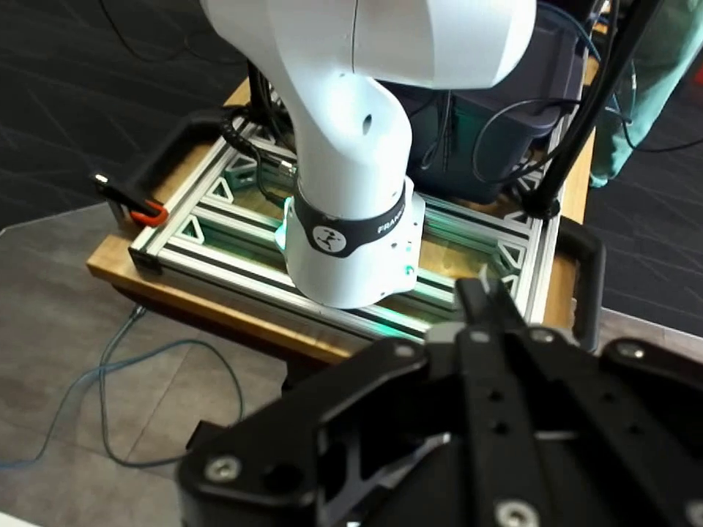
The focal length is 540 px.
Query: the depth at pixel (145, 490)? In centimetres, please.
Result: about 132.5 centimetres
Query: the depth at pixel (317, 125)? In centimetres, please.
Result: about 45.2 centimetres
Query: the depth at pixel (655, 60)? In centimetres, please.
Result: about 136.9 centimetres
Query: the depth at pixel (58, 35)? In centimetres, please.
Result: about 239.7 centimetres
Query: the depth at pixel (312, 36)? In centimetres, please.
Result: about 38.6 centimetres
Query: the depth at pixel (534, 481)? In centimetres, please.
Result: about 7.3 centimetres
